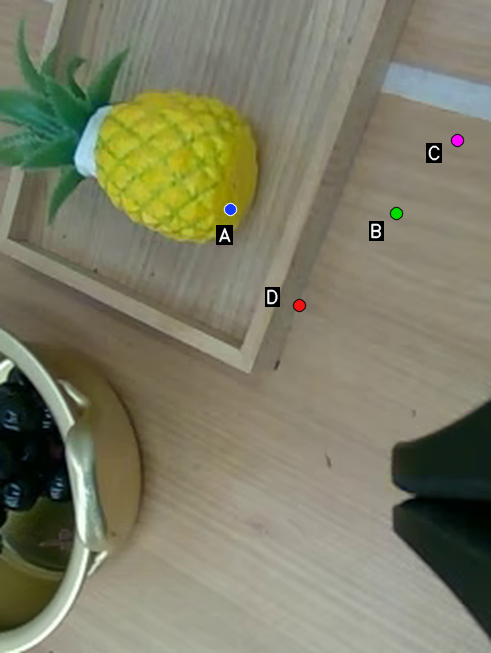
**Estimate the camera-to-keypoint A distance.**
32.7 cm

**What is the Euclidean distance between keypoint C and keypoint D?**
9.4 cm

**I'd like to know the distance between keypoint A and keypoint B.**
7.0 cm

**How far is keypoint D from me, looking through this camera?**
35.8 cm

